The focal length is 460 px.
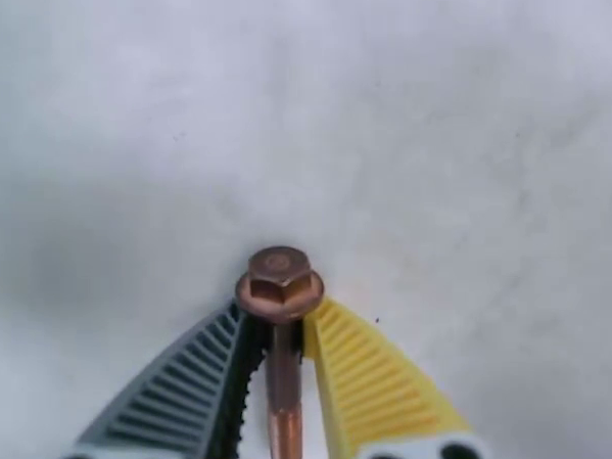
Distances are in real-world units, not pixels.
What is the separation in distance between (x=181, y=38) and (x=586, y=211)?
0.11 m

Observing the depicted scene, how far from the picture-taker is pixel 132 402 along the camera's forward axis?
8.9cm

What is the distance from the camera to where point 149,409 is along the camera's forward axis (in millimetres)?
87

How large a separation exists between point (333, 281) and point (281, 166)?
37 millimetres

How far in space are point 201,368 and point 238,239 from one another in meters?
0.04

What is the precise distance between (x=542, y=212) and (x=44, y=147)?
0.431ft

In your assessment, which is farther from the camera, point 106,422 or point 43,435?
point 43,435

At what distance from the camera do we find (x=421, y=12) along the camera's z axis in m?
0.10

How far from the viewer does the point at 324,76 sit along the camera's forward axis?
0.11 m

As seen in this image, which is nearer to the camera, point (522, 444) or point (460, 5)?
point (460, 5)

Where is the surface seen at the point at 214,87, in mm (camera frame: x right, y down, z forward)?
(-22, -35, 113)

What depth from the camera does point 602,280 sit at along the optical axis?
12.9 cm

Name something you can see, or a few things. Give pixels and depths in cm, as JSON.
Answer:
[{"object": "copper hex-head bolt", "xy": [282, 376], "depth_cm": 12.2}]

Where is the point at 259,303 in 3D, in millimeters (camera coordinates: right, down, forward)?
(-11, 18, 110)

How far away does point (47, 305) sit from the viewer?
137mm

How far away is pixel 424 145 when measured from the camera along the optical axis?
0.12 metres

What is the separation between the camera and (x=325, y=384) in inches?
3.90
